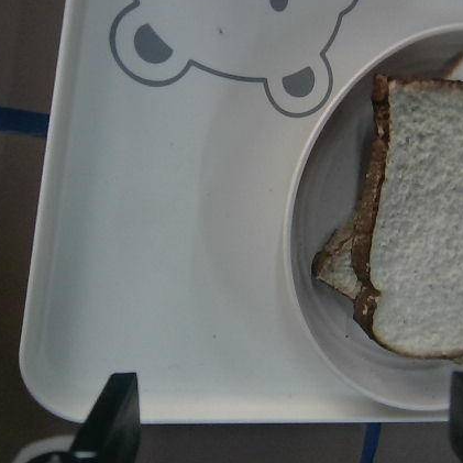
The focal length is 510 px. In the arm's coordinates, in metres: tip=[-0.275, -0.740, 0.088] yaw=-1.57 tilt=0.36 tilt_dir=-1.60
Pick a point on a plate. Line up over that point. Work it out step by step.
Plate: at (327, 184)
Going straight down, the gripper lands at: (212, 302)
Error right in the image ≈ 0.058 m
Error up in the image ≈ 0.054 m
Image right, in the arm's axes = (cos(yaw), sin(yaw)) = (cos(-1.57), sin(-1.57)) = (0.001, -1.000)
Image up, in the arm's axes = (-sin(yaw), cos(yaw)) = (1.000, 0.001)
Move = error right · image right + error up · image up = 0.058 · (0.001, -1.000) + 0.054 · (1.000, 0.001) = (0.054, -0.058) m
New position = tip + move = (-0.275, -0.740) + (0.054, -0.058) = (-0.221, -0.798) m
Distance to move = √(0.054² + (-0.058)²) = 0.079 m
Lined up before moving (within 0.02 m)? 0.079 ≥ 0.02, so no
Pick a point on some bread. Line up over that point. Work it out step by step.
Bread: at (451, 239)
Going straight down, the gripper lands at: (212, 302)
Error right in the image ≈ 0.105 m
Error up in the image ≈ 0.029 m
Image right, in the arm's axes = (cos(yaw), sin(yaw)) = (cos(-1.57), sin(-1.57)) = (0.001, -1.000)
Image up, in the arm's axes = (-sin(yaw), cos(yaw)) = (1.000, 0.001)
Move = error right · image right + error up · image up = 0.105 · (0.001, -1.000) + 0.029 · (1.000, 0.001) = (0.029, -0.105) m
New position = tip + move = (-0.275, -0.740) + (0.029, -0.105) = (-0.246, -0.845) m
Distance to move = √(0.029² + (-0.105)²) = 0.109 m
Lined up before moving (within 0.02 m)? 0.109 ≥ 0.02, so no
